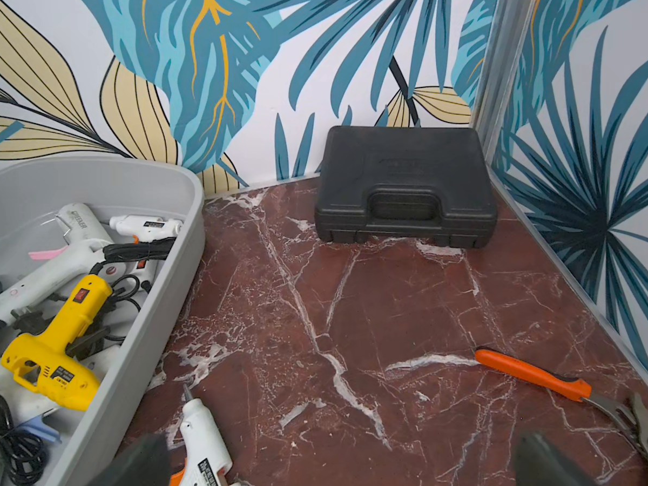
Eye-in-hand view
how far away is the hot melt glue gun at (39, 364) from the camera in this shot
Options: 9.0 cm | 35.4 cm | 17.9 cm
Answer: 35.4 cm
With respect to the gripper, is the hot melt glue gun at (39, 364) located on the left or on the right?
Options: right | left
Answer: left
